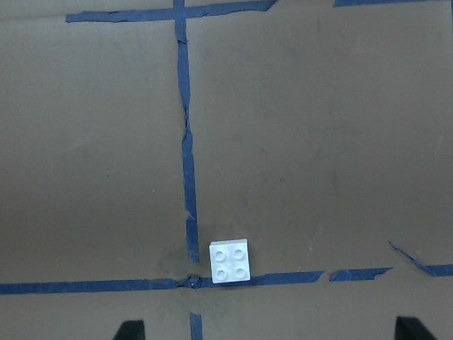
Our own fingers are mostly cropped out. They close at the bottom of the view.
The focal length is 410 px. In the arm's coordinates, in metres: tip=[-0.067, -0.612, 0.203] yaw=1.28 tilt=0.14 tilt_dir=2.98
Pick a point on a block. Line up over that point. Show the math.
Block: pixel (229, 255)
Going straight down, the gripper lands at: (256, 251)
Error right in the image ~ -0.023 m
Error up in the image ~ 0.000 m
Image right, in the arm's axes = (cos(yaw), sin(yaw)) = (cos(1.28), sin(1.28)) = (0.287, 0.958)
Image up, in the arm's axes = (-sin(yaw), cos(yaw)) = (-0.958, 0.287)
Move = error right * image right + error up * image up = -0.023 * (0.287, 0.958) + 0.000 * (-0.958, 0.287) = (-0.007, -0.022) m
New position = tip + move = (-0.067, -0.612) + (-0.007, -0.022) = (-0.074, -0.634) m
Length of the move = sqrt((-0.007)**2 + (-0.022)**2) = 0.023 m
Lined up already (within 0.02 m)? 0.023 >= 0.02, so no
